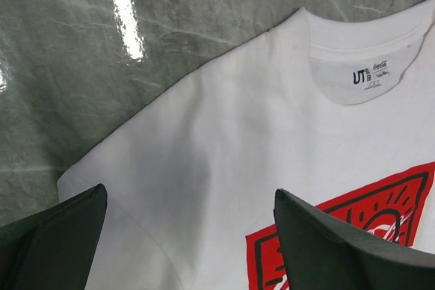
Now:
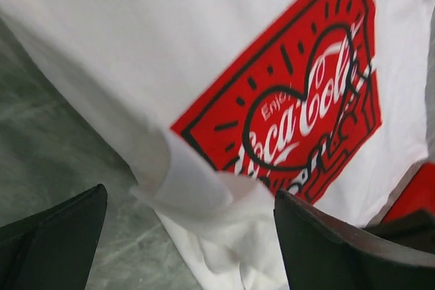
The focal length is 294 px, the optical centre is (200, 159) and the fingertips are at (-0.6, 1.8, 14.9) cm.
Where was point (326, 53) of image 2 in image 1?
[376, 228]
